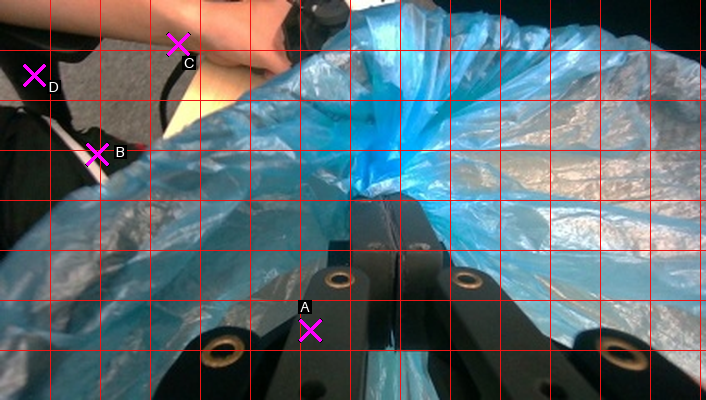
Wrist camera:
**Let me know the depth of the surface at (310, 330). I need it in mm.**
Roughly 60 millimeters

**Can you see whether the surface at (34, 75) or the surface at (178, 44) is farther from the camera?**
The surface at (34, 75)

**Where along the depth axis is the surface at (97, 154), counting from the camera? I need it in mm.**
Roughly 411 millimeters

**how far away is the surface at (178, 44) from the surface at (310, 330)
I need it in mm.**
Roughly 381 millimeters

